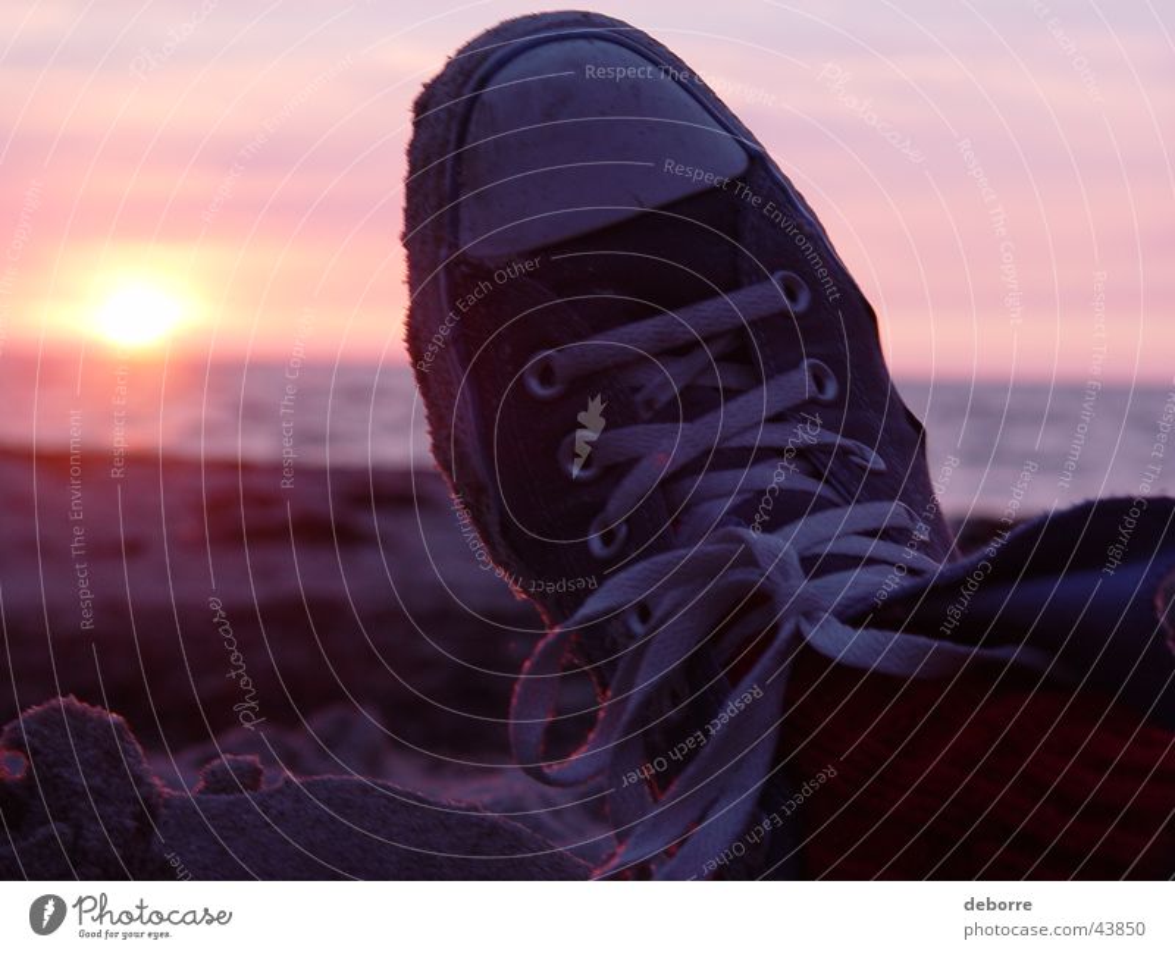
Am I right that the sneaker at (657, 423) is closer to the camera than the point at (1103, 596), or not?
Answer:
No
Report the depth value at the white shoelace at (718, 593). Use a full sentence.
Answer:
The distance from the camera to the white shoelace at (718, 593) is 0.532 meters.
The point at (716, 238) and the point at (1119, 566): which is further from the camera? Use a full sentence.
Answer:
Seen from the camera, of the point at (716, 238) and the point at (1119, 566) the further one is the point at (716, 238).
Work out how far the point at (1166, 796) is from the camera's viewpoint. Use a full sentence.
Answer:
Measured from the camera, the point at (1166, 796) is 0.473 meters away.
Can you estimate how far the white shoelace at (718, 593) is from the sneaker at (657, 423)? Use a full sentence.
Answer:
The white shoelace at (718, 593) lies at a distance from the sneaker at (657, 423) of about 0.072 meters.
